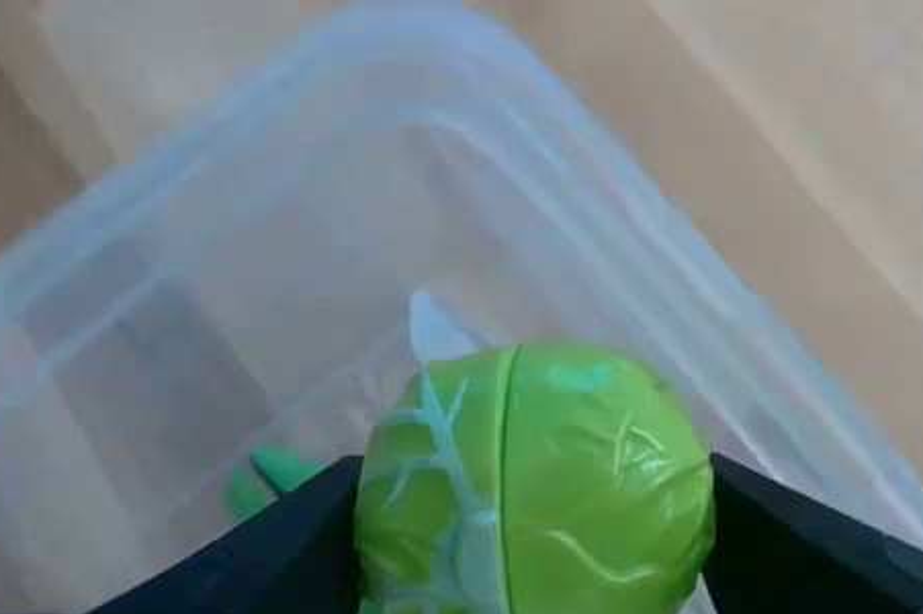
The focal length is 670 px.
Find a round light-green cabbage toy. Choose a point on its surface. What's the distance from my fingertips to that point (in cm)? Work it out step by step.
Where the fingertips would meet: pixel (540, 484), depth ≈ 10.9 cm
Round light-green cabbage toy: pixel (537, 510), depth ≈ 8.1 cm
Forward = object depth − fingertip depth = 8.1 − 10.9 = -2.8 cm
Right of the fingertips ≈ -0.3 cm
Down from the fingertips ≈ -0.2 cm
Total distance = √(forward² + right² + down²) = √((-2.8)² + (-0.3)² + (-0.2)²) = 2.8 cm
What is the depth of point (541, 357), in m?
0.092
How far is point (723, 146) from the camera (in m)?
0.156
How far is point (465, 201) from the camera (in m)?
0.160
